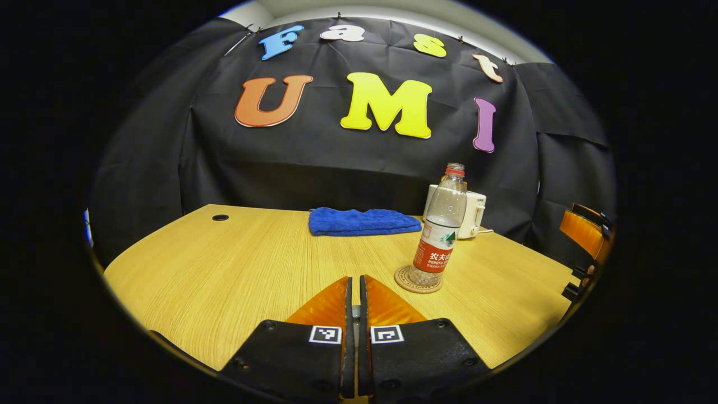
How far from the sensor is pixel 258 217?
484mm

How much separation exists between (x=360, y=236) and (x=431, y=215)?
0.245m

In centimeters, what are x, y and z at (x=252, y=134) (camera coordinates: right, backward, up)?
(-37.1, -51.3, 28.7)

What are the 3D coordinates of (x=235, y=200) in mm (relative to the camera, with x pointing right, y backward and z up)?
(-446, -556, 22)

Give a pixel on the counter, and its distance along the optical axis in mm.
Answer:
(236,264), 240 mm

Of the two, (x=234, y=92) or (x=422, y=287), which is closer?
(x=422, y=287)

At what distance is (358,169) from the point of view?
0.585 metres

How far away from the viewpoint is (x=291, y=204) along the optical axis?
59.3 centimetres

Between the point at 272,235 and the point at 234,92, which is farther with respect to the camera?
the point at 234,92

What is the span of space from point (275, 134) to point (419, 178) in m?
0.544

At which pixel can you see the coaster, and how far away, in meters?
[405, 280], 0.262 meters

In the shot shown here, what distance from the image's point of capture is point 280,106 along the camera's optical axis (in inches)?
20.36

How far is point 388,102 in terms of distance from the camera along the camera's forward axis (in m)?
0.544

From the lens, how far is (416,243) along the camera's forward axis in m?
0.430

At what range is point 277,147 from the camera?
0.538 m

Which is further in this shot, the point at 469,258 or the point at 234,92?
the point at 234,92

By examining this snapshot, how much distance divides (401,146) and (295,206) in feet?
1.455

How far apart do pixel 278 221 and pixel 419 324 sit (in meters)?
0.487

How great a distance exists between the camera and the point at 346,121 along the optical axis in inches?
21.77
